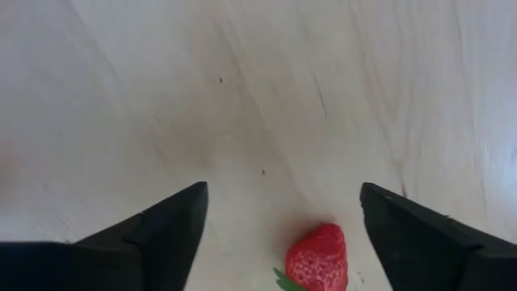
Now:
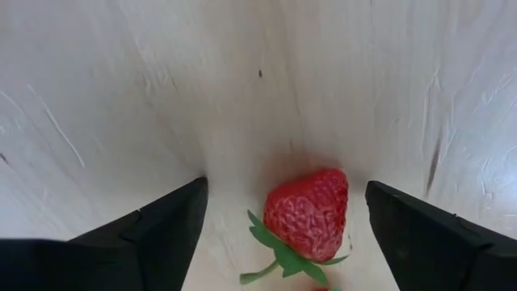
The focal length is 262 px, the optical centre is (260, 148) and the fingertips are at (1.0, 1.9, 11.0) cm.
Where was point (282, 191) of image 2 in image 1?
[294, 249]
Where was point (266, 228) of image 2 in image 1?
[289, 279]
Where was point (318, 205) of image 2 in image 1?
[323, 255]
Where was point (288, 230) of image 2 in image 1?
[303, 278]
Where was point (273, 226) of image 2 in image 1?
[292, 276]
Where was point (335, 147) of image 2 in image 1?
[327, 202]
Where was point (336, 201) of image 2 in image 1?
[337, 249]
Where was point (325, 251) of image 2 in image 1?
[335, 289]
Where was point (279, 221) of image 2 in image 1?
[296, 271]
